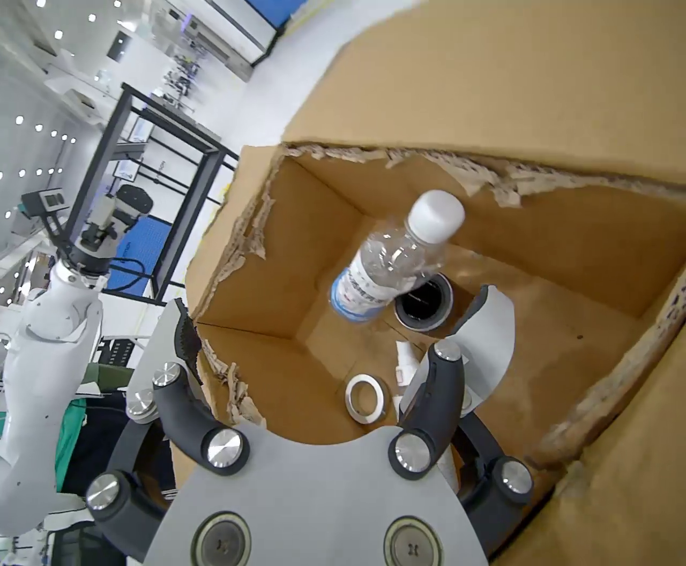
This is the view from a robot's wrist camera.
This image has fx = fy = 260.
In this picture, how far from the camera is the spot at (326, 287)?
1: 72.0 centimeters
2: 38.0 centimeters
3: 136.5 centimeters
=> 2: 38.0 centimeters
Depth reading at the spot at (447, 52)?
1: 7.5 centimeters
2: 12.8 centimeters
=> 2: 12.8 centimeters
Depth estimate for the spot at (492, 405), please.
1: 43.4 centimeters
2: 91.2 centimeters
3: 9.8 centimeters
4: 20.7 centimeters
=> 4: 20.7 centimeters
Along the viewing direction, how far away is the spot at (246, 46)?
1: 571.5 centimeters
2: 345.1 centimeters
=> 2: 345.1 centimeters
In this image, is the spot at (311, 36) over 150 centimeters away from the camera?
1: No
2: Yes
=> 2: Yes
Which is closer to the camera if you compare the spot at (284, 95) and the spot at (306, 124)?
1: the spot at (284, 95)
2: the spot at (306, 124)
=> 2: the spot at (306, 124)
